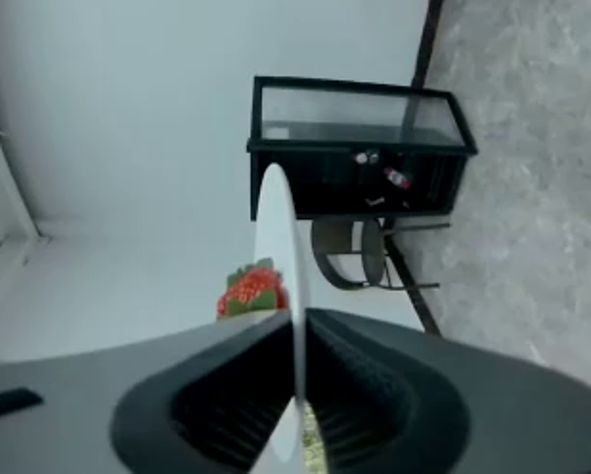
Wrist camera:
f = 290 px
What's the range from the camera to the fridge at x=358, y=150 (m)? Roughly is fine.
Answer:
1.1 m
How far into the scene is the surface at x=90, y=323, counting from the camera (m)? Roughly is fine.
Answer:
1.5 m
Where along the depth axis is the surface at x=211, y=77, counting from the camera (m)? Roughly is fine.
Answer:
1.3 m
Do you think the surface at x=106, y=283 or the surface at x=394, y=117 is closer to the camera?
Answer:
the surface at x=394, y=117
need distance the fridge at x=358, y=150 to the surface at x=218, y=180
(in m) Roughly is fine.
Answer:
1.0 m
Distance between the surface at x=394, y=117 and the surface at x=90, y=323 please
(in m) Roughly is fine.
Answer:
1.9 m
